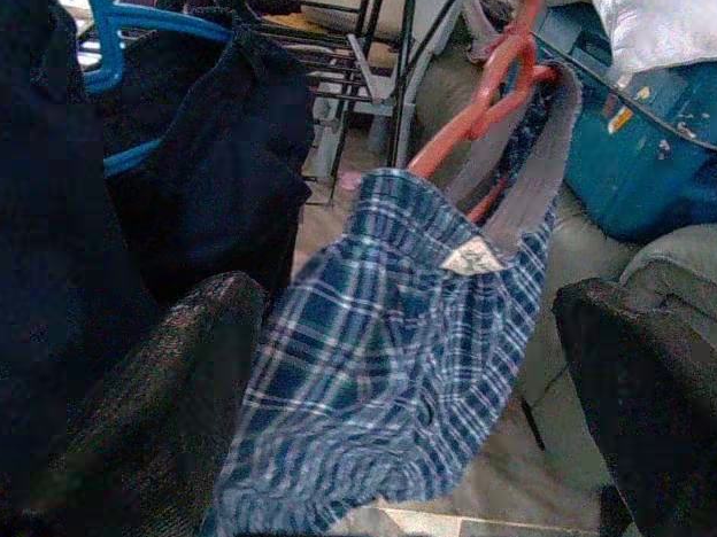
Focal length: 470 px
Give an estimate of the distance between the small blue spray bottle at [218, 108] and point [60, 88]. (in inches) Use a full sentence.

This image doesn't seem to have a small blue spray bottle in it.

